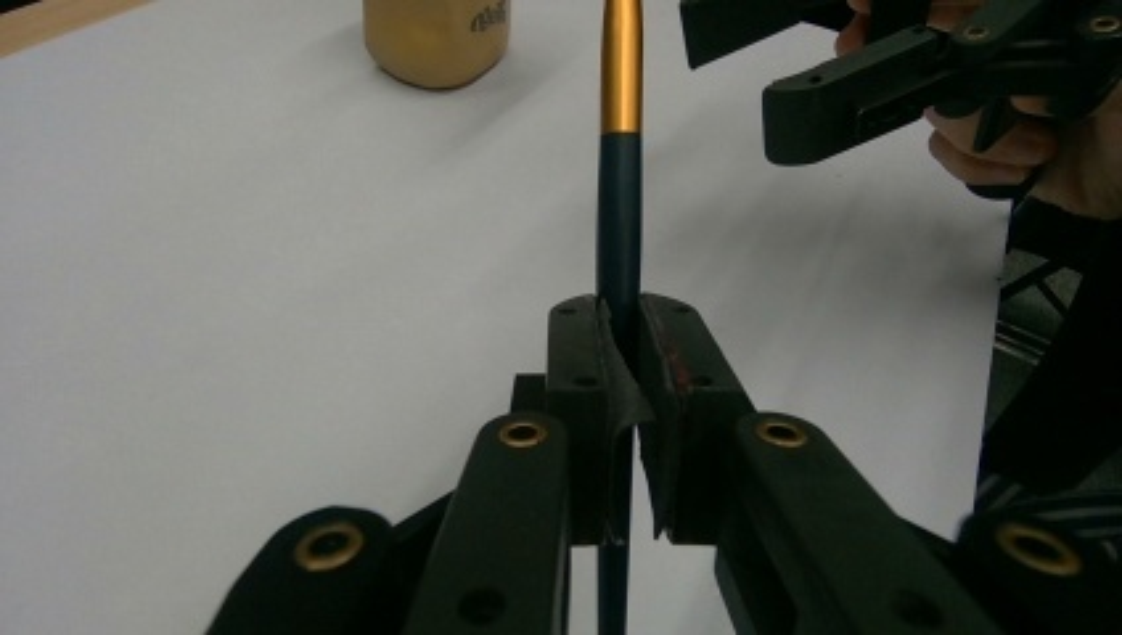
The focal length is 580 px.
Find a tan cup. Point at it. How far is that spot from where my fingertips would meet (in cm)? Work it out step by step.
Where the fingertips would meet: at (610, 356), depth: about 11.4 cm
Tan cup: at (435, 38), depth: about 29.6 cm
Ahead = object depth - fingertip depth = 29.6 - 11.4 = 18.2 cm
Right of the fingertips: about -7.5 cm
Down from the fingertips: about -15.2 cm
Total distance = sqrt(ahead^2 + right^2 + down^2) = sqrt(18.2^2 + (-7.5)^2 + (-15.2)^2) = 24.9 cm
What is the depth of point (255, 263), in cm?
23.5
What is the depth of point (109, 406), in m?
0.192
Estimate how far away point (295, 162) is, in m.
0.276
